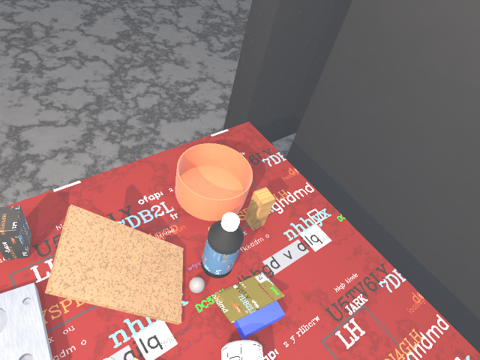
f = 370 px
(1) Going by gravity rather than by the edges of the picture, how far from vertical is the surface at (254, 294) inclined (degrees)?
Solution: 67
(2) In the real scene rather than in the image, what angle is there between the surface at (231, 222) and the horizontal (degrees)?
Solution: 1
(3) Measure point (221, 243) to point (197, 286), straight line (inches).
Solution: 3.9
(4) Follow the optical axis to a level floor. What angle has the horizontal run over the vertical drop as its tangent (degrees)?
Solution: 43
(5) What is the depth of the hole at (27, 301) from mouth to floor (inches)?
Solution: 0.2
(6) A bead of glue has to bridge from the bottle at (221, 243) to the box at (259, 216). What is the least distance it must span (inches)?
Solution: 3.2
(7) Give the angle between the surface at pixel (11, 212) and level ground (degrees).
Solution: 0
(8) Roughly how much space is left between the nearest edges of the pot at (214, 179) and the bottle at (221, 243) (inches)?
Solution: 2.6
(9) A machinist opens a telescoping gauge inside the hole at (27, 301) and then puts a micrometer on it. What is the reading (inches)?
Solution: 0.5
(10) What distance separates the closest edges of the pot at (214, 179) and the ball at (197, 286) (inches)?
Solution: 5.5
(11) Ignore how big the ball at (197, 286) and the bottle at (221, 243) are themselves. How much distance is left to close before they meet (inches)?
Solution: 0.8
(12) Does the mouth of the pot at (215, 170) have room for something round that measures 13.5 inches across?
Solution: No.
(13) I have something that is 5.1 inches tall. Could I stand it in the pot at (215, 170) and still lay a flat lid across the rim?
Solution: No.
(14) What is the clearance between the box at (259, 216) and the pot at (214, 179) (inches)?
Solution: 0.7
